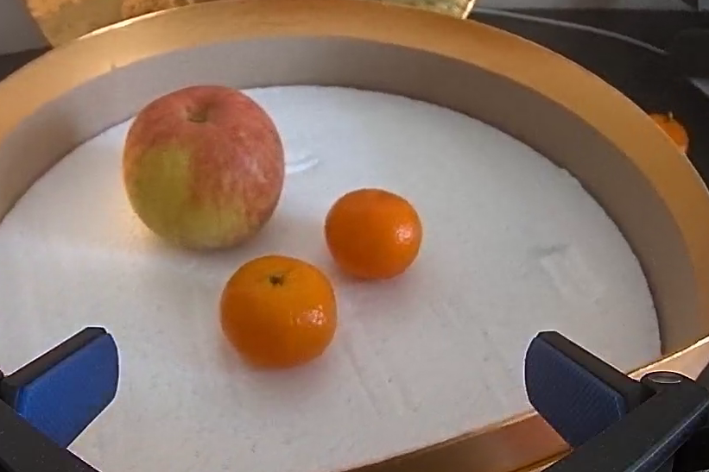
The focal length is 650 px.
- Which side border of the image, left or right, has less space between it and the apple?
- Left
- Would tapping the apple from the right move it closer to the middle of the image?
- No
